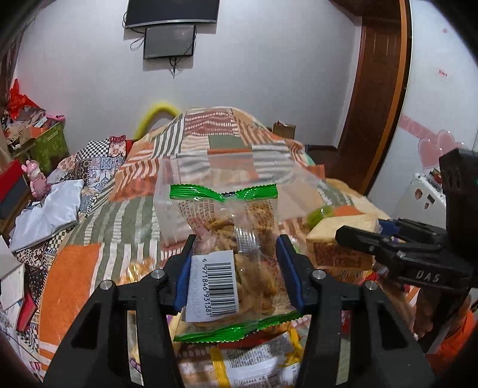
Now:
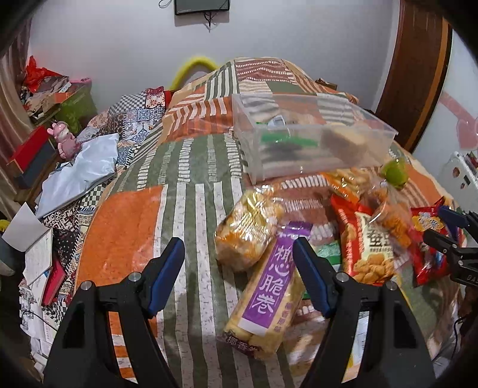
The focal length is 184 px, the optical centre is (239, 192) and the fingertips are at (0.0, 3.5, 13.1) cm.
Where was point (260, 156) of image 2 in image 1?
[176, 220]
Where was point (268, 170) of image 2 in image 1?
[182, 233]
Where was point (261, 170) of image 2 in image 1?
[174, 233]
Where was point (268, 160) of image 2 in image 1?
[182, 223]
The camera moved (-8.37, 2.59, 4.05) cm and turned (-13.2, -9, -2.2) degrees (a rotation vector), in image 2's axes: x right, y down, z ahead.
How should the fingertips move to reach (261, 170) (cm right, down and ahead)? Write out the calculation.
Same point in image 1: (174, 233)
Lens distortion: too large to triangulate
Depth by eye: about 22.2 cm
Right of the camera = (x - centre x) * depth / focal length = (261 - 239) * 22.2 / 184 = 2.7 cm
Down from the camera = (y - centre y) * depth / focal length = (170 - 192) * 22.2 / 184 = -2.7 cm
Offset = (right, down, depth) - fingertips = (2.7, -2.7, 22.2) - (0.0, 3.5, 13.1) = (2.7, -6.2, 9.1) cm
Between the fingers? no
